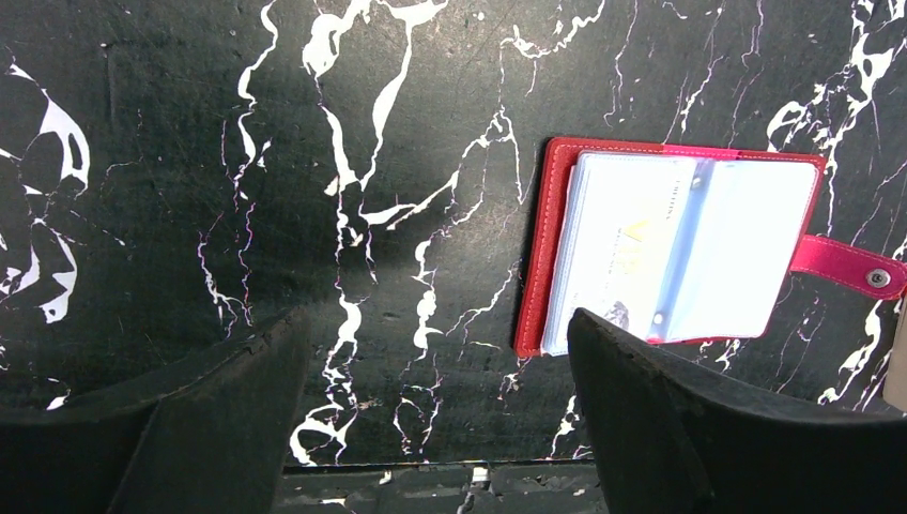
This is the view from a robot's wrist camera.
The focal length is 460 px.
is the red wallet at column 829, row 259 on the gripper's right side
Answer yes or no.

Yes.

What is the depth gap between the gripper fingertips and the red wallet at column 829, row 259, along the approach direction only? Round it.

Approximately 8 centimetres.

